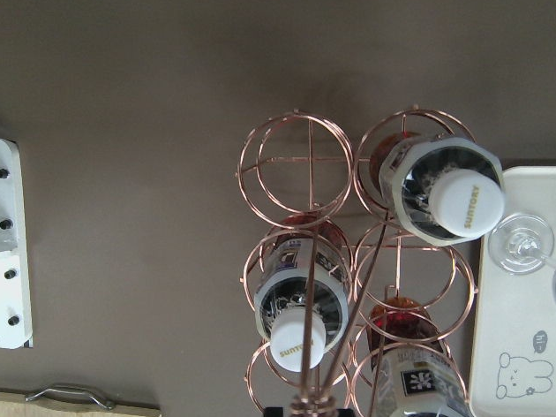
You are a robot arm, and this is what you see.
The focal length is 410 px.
Q1. what's the real distance the spot at (x=191, y=40) to the spot at (x=254, y=324)
Use inches. Return JSON.
A1. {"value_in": 12.9}

Q2. i need the depth for the spot at (x=11, y=288)
Use inches. Return JSON.
A2. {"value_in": 19.4}

Q3. Could you figure out which of the spot at (x=302, y=402) and the spot at (x=365, y=126) is farther away? Return JSON.
A3. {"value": "spot at (x=365, y=126)"}

